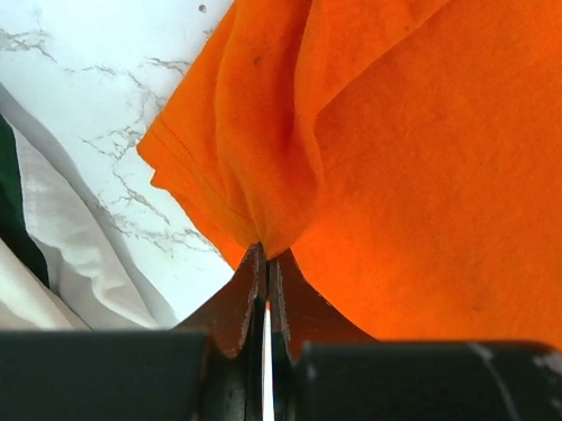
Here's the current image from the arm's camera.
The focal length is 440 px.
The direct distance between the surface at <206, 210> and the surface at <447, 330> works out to 12.4 cm.
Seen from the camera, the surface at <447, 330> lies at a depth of 20.5 cm.
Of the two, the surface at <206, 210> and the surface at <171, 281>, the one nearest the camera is the surface at <206, 210>.
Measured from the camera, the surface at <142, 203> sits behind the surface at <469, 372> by 18.9 cm.
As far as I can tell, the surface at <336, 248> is 19.9 cm from the camera.
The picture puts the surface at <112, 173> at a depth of 21.9 cm.
